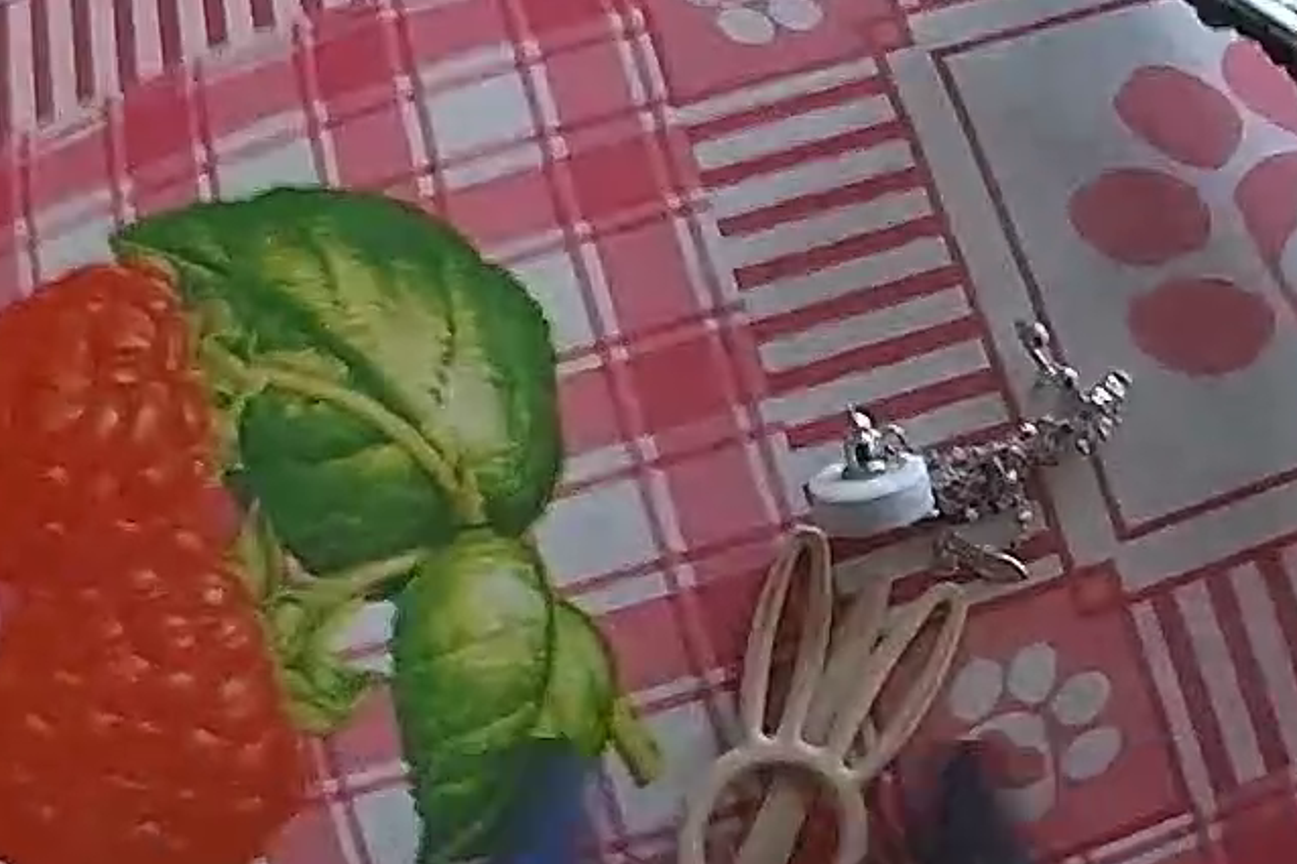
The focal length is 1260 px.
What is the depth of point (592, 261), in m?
0.14
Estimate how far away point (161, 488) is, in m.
0.13
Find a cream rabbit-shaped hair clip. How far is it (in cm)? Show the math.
Location: (838, 675)
Endpoints: (707, 771), (866, 833)
Size in pixels = √((866 - 707)² + (833 - 771)²) = 171 px
Physical size ≈ 1.8 cm
Distance = focal length · physical size / size in pixels = 1260 · 1.8 / 171 = 13.3 cm
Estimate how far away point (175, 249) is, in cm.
14.1
